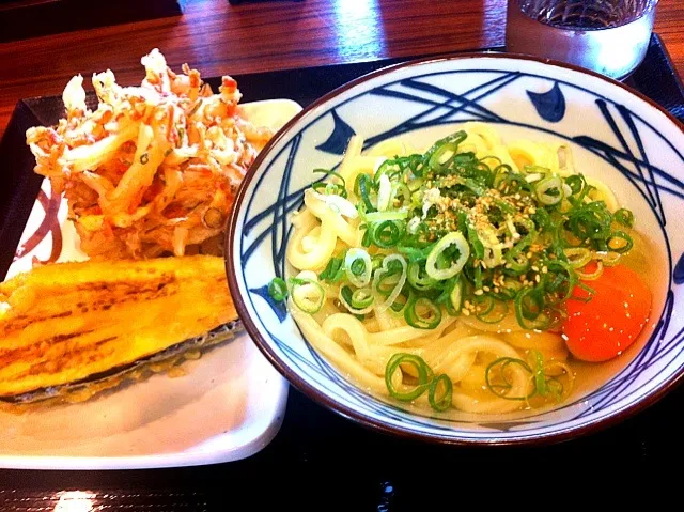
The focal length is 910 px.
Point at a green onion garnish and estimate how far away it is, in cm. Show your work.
Location: (419, 379)
Endpoints: (398, 353), (416, 398)
Apparent size = √((416 - 398)² + (398 - 353)²) = 48 px
Physical size ≈ 1.9 cm
Distance = focal length × physical size / apparent size = 910 × 1.9 / 48 = 36.0 cm
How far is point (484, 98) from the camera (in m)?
0.418
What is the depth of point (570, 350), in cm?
36.9
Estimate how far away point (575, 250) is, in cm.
38.0
